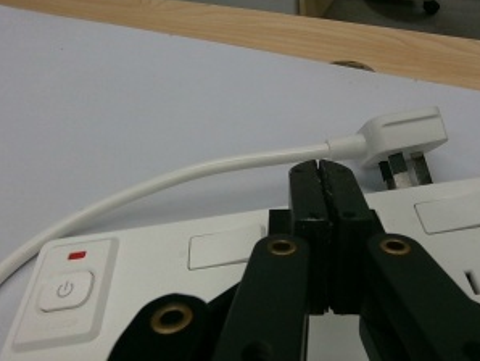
- Not the length, the width: how wide is the power button (cm)? No need to be exact.
- 2 cm
